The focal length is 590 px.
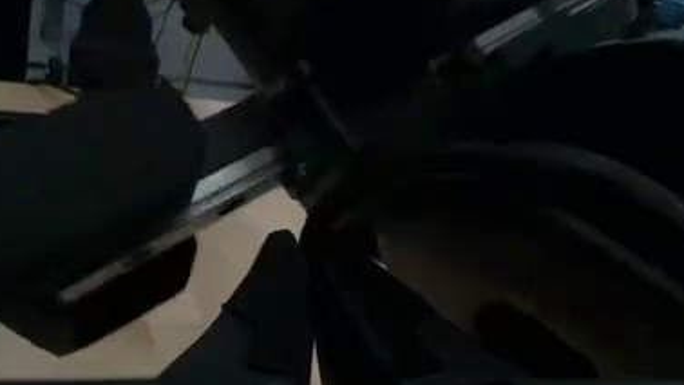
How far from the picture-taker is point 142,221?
86 mm

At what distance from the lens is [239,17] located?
0.408ft

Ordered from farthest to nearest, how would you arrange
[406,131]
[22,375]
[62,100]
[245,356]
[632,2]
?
[62,100] > [22,375] > [632,2] > [406,131] > [245,356]

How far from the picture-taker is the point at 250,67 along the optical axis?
0.423ft

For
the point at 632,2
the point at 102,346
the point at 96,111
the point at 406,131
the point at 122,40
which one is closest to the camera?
the point at 96,111

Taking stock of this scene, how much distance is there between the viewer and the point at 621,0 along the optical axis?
15.8 cm

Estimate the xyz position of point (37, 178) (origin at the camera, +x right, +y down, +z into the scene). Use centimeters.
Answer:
(-4.6, -0.2, 8.3)

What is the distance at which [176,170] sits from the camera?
3.49 inches

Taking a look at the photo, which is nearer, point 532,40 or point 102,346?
point 532,40

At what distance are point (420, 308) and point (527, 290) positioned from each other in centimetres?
4.0

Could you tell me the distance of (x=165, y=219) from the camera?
90 millimetres

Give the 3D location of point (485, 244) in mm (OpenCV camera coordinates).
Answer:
(25, 9, 110)

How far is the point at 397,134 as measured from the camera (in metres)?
0.111

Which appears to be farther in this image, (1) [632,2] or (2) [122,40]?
(2) [122,40]

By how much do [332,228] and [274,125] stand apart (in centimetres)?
2.4

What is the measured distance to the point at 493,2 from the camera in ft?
0.426

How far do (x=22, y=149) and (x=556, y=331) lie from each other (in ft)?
0.313

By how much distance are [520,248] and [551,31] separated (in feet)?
0.200

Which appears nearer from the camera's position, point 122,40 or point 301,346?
point 301,346

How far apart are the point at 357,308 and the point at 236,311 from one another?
0.015 m

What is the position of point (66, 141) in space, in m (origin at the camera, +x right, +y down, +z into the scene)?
(-0.043, -0.008, 0.087)

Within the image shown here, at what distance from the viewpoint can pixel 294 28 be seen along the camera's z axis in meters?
0.116
